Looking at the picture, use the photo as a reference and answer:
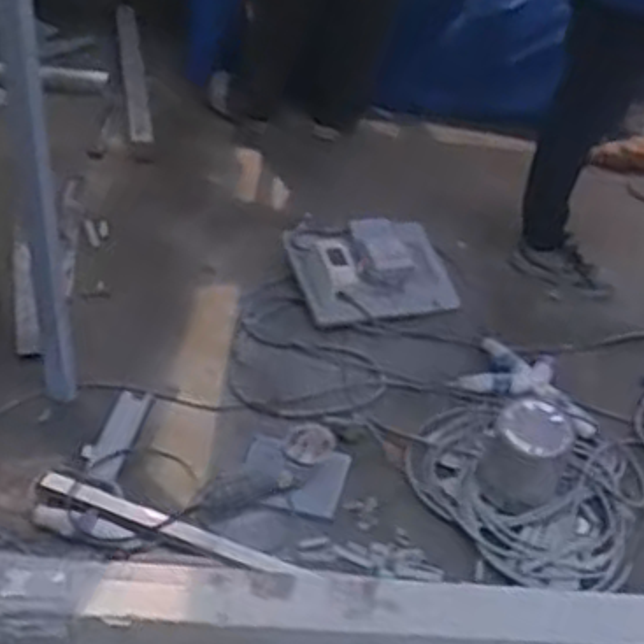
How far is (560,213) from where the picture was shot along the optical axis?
278.7 centimetres

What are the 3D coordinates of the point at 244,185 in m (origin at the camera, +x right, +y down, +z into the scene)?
(-0.203, -0.365, 2.958)

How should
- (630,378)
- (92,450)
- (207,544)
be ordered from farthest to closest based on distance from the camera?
1. (630,378)
2. (92,450)
3. (207,544)

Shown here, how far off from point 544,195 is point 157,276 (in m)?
1.001

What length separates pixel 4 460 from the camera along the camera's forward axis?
2223mm

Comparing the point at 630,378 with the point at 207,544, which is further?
the point at 630,378

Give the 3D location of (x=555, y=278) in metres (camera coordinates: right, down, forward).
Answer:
(0.616, -0.116, 2.799)

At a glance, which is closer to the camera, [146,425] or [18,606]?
[18,606]

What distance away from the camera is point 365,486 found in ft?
7.097

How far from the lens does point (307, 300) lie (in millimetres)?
2594

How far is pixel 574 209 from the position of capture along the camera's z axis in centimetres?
287.8

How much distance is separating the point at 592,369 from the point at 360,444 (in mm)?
642

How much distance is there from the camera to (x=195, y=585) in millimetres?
1752

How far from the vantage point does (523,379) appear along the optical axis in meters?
2.439

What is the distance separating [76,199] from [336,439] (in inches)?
43.72

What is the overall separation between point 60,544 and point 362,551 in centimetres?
57.8

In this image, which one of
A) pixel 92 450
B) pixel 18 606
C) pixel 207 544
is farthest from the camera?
pixel 92 450

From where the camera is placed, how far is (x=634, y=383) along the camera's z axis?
248.8 cm

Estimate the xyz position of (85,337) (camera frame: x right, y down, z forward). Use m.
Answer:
(-0.518, 0.038, 2.426)

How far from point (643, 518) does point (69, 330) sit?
1.305m

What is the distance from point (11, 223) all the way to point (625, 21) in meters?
1.414

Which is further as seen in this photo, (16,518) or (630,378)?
(630,378)

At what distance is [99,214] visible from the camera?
9.435 feet
